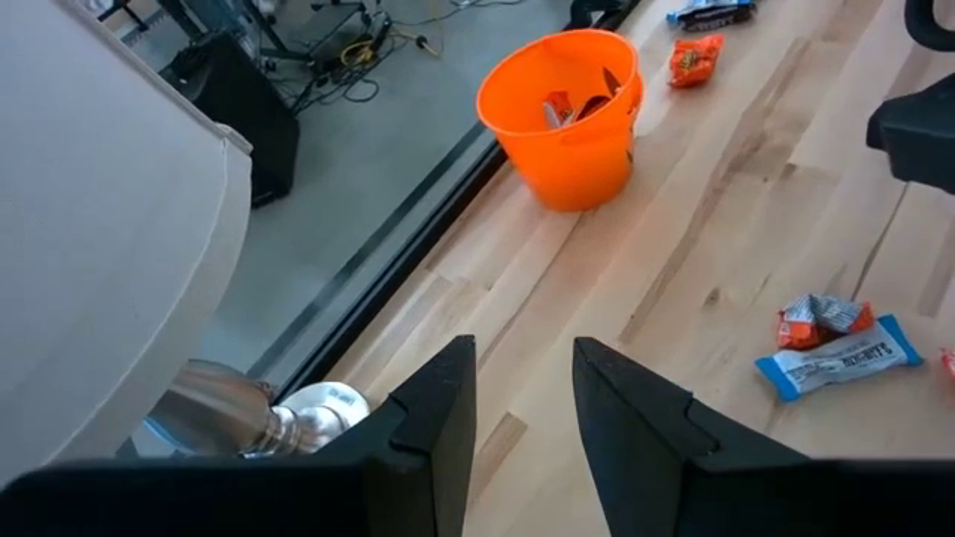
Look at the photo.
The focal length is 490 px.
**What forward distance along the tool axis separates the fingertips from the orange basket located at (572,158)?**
Close to 332 mm.

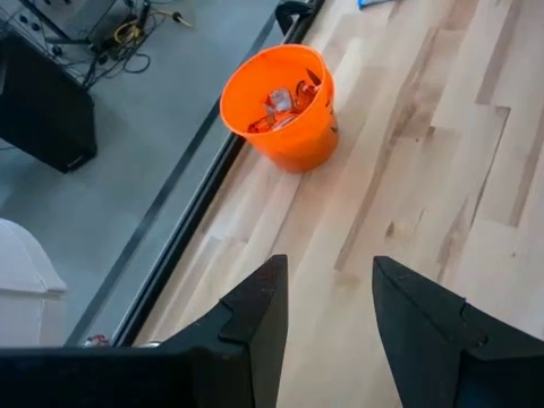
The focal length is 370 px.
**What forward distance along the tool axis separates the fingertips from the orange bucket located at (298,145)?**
Close to 367 mm.

